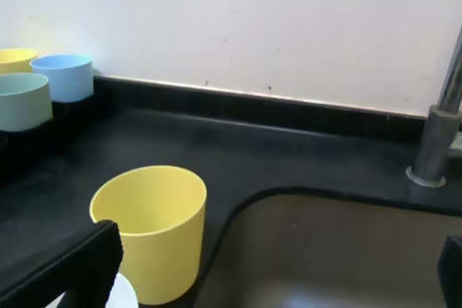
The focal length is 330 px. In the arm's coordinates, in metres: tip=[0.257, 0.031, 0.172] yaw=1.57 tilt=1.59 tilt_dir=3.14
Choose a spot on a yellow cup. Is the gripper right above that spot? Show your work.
Yellow cup: at (151, 198)
Going straight down, the gripper lands: below the image
Offset right in the image ≈ -0.101 m
Offset up in the image ≈ 0.134 m
Image right, in the arm's axes = (cos(yaw), sin(yaw)) = (cos(1.57), sin(1.57)) = (0.001, 1.000)
Image up, in the arm's axes = (-sin(yaw), cos(yaw)) = (-1.000, 0.001)
Move = offset right · image right + offset up · image up = -0.101 · (0.001, 1.000) + 0.134 · (-1.000, 0.001) = (-0.134, -0.101) m
Goal = tip + move = (0.257, 0.031) + (-0.134, -0.101) = (0.123, -0.070) m
Distance to move = √((-0.134)² + (-0.101)²) = 0.168 m
Lined up (within 0.02 m)? 0.168 ≥ 0.02, so no
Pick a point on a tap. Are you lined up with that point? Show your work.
Tap: at (446, 142)
Going straight down, the gripper lands: below the image
Offset right in the image ≈ 0.187 m
Offset up in the image ≈ 0.255 m
Image right, in the arm's axes = (cos(yaw), sin(yaw)) = (cos(1.57), sin(1.57)) = (0.001, 1.000)
Image up, in the arm's axes = (-sin(yaw), cos(yaw)) = (-1.000, 0.001)
Move = offset right · image right + offset up · image up = 0.187 · (0.001, 1.000) + 0.255 · (-1.000, 0.001) = (-0.255, 0.187) m
Goal = tip + move = (0.257, 0.031) + (-0.255, 0.187) = (0.002, 0.218) m
Distance to move = √((-0.255)² + 0.187²) = 0.316 m
Lined up (within 0.02 m)? 0.316 ≥ 0.02, so no
